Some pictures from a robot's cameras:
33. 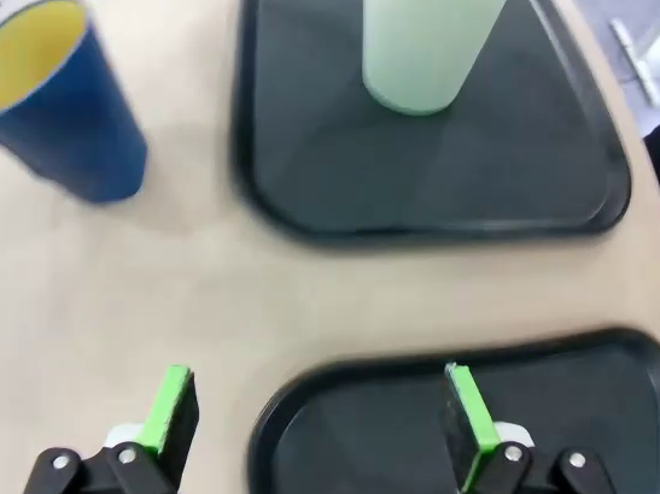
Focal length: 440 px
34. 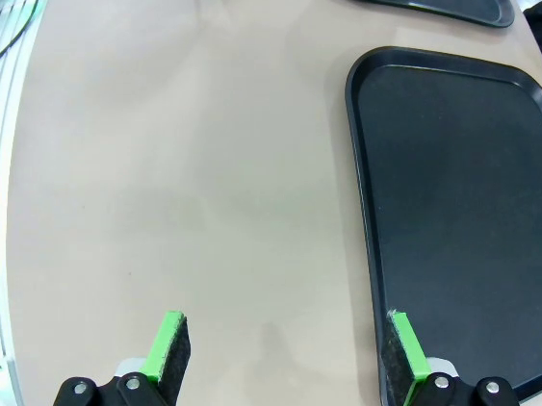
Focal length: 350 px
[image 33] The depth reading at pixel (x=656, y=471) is 19.4cm.
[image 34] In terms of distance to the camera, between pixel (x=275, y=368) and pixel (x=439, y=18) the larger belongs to pixel (x=439, y=18).
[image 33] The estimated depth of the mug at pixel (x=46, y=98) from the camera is 14.7cm.
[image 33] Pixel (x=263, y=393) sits 21.6cm from the camera.
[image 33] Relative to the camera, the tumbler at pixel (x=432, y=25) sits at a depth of 19.1cm.
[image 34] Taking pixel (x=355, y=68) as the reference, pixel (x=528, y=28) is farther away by 5.8cm.
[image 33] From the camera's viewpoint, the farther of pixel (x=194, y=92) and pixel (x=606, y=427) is pixel (x=194, y=92).
